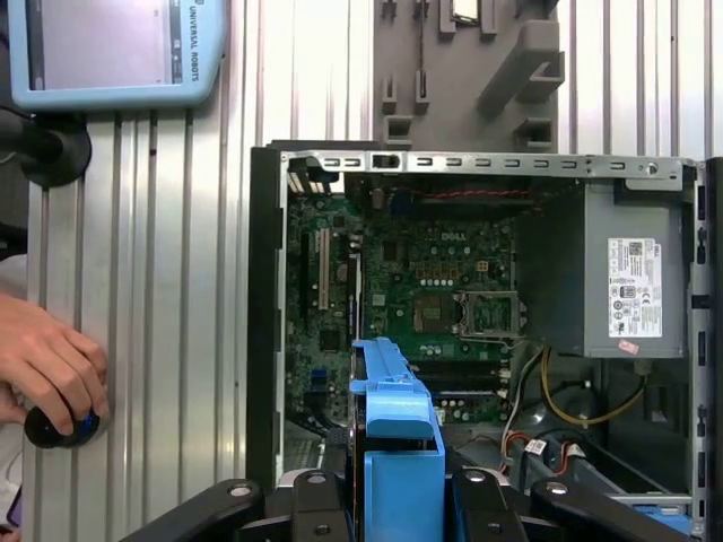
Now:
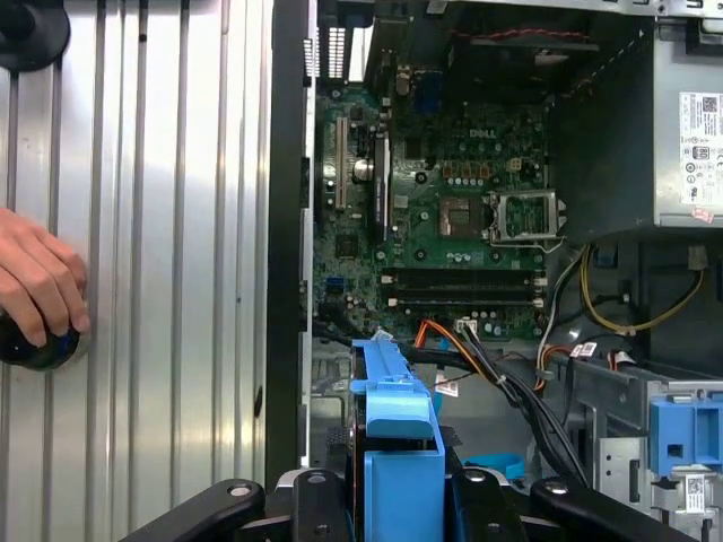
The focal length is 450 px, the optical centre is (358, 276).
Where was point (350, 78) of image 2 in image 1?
[333, 190]
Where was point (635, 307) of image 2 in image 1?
[597, 392]
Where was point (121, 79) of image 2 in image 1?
[134, 191]
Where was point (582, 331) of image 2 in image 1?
[545, 416]
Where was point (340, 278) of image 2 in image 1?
[324, 369]
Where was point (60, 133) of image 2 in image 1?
[83, 240]
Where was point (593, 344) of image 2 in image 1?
[543, 443]
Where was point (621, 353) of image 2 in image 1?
[574, 446]
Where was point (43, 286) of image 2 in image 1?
[71, 384]
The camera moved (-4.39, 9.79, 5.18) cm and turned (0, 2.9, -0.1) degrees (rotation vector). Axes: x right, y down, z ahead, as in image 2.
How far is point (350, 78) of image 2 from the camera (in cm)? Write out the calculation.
In image 1: (333, 190)
Lens distortion: small
Corrected for the turn = (333, 190) rotated by (0, -2.9, 0.1) degrees = (310, 190)
Disparity in y = 190 - 78 = 112 px
Pixels from centre = 190 - 276 = -86 px
Depth = (focal length * move down - pixels from centre * move ahead) / disparity = (450 * 9.79 - (-86) * 5.18) / 112 = (4405.5 - (-445.48)) / 112 = 4850.98 / 112 = 43.3 cm
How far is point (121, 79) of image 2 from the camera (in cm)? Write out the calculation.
In image 1: (134, 191)
Lens distortion: small
Corrected for the turn = (134, 191) rotated by (0, -2.9, 0.1) degrees = (105, 188)
Disparity in y = 188 - 79 = 109 px
Pixels from centre = 188 - 276 = -88 px
Depth = (focal length * move down - pixels from centre * move ahead) / disparity = (450 * 9.79 - (-88) * 5.18) / 109 = (4405.5 - (-455.84)) / 109 = 4861.34 / 109 = 44.6 cm
